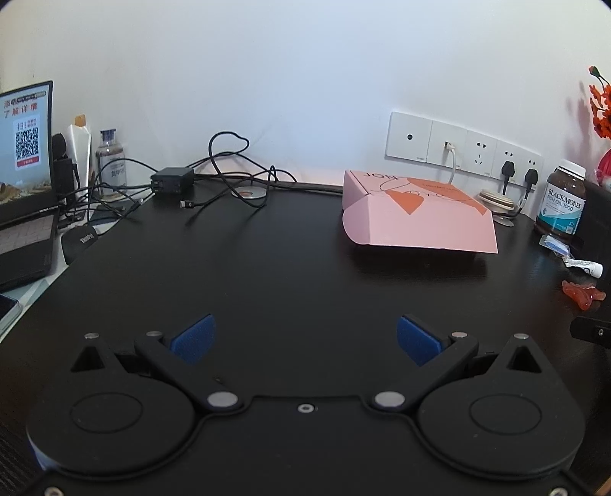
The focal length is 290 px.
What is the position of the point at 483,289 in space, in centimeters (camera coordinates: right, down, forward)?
(18.2, 4.3, 25.1)

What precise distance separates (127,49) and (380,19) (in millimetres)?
512

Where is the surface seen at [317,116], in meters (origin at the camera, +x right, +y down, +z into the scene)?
(0.022, -0.242, 0.486)

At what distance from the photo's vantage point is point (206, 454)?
0.135 feet

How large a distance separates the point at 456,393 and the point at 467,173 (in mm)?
593

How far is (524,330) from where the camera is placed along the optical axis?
0.196 m

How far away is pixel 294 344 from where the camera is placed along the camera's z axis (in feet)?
0.591

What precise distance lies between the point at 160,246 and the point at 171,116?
13.62 inches

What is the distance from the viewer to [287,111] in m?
0.482

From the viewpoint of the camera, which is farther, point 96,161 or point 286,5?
point 96,161

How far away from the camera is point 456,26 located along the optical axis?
383 mm

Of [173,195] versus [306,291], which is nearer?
[306,291]

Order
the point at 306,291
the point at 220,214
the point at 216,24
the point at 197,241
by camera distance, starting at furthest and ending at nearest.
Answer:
the point at 216,24 → the point at 220,214 → the point at 197,241 → the point at 306,291

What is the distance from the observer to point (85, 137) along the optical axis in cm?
45.6

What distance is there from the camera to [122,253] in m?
0.254

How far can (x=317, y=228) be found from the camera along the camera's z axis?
34.8cm

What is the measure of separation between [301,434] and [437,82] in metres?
0.595

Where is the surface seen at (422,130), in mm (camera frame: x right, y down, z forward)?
(225, -228, 488)

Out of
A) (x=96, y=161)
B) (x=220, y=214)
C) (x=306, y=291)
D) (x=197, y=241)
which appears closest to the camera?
(x=306, y=291)

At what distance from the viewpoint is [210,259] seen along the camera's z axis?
26.3 centimetres

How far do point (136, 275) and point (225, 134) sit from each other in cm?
36.3

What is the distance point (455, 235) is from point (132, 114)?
61.5 cm

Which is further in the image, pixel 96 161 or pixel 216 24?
pixel 96 161
